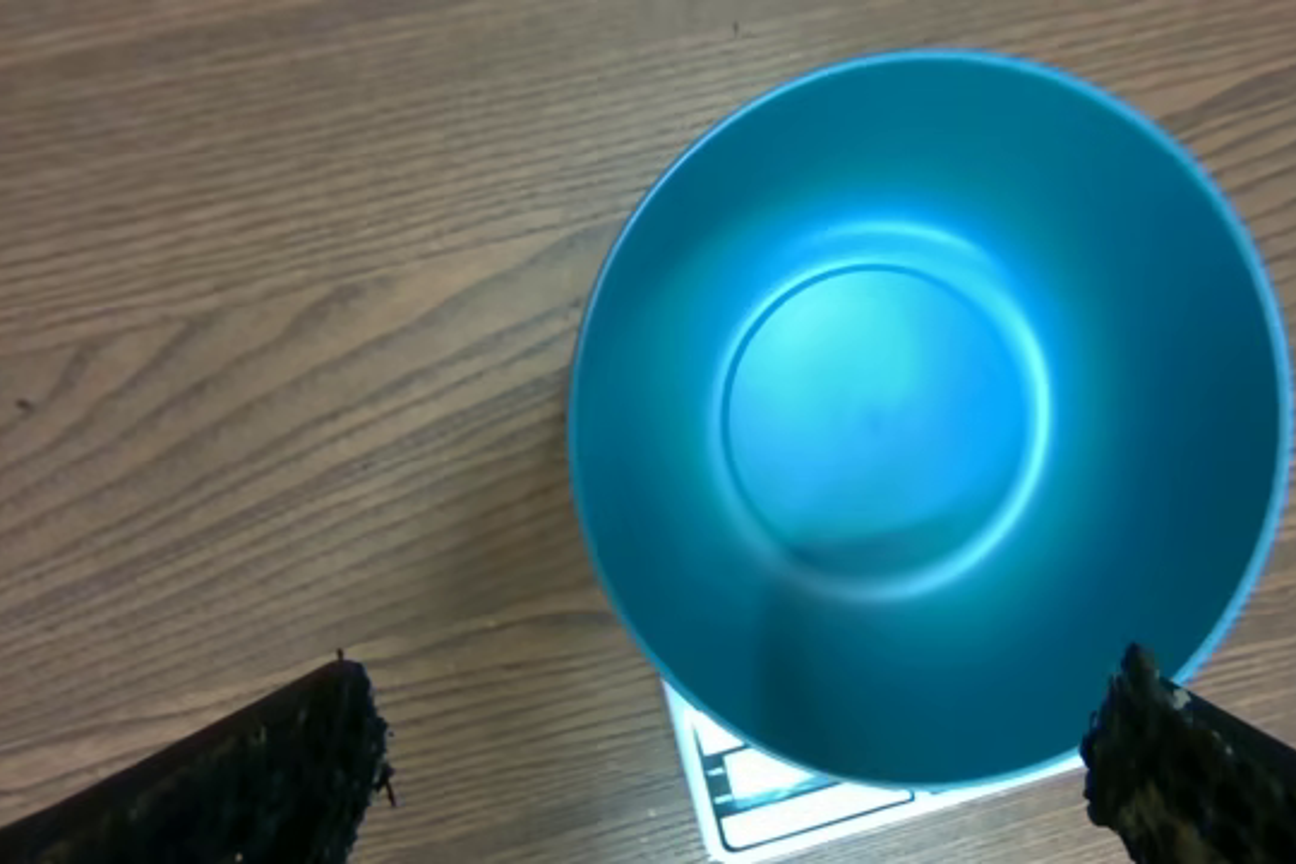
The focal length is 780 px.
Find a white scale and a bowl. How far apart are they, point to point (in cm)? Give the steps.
White scale: at (776, 807), depth: about 26.4 cm
Bowl: at (930, 387), depth: about 24.1 cm
Gap across the image: about 14.9 cm
Depth gap = 26.4 - 24.1 = 2.3 cm
Total distance = sqrt(gap across the image^2 + depth gap^2) = sqrt(14.9^2 + 2.3^2) = 15.1 cm
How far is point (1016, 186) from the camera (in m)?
0.204
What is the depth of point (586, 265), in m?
0.266
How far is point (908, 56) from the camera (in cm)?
16.5
